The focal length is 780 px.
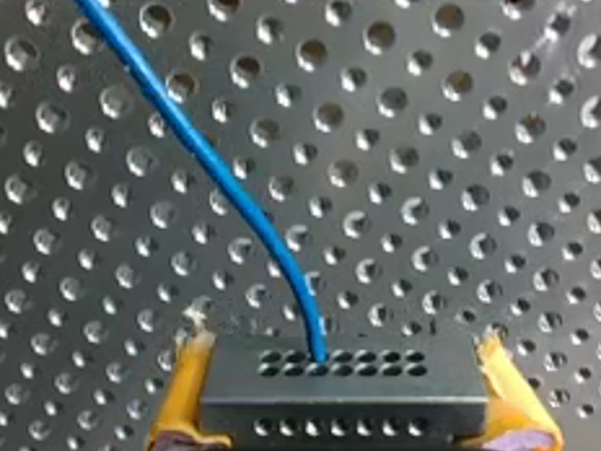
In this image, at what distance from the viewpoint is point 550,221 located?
10.31 inches

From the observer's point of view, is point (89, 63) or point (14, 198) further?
point (14, 198)

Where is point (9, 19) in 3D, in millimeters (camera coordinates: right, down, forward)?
(-81, -57, 223)

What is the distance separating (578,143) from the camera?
0.810 ft

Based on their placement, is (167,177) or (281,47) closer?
(281,47)

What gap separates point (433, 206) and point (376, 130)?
34 millimetres

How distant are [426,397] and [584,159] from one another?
0.545 ft

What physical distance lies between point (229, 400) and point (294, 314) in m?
0.173

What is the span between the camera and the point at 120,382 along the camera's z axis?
297 millimetres

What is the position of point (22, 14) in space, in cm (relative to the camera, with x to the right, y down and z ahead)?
(-7.7, -5.8, 22.2)

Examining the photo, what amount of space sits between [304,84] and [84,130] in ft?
0.224

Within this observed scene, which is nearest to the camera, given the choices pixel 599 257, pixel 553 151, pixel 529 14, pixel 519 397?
pixel 519 397

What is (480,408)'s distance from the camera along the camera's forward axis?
108 mm

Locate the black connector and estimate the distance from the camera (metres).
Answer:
(348,377), 0.114 metres

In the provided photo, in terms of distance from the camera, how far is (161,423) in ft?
0.375

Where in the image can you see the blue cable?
(172, 112)

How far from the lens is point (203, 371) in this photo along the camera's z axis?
0.408 feet

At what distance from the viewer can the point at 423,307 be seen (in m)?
0.281

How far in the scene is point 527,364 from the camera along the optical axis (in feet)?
0.974
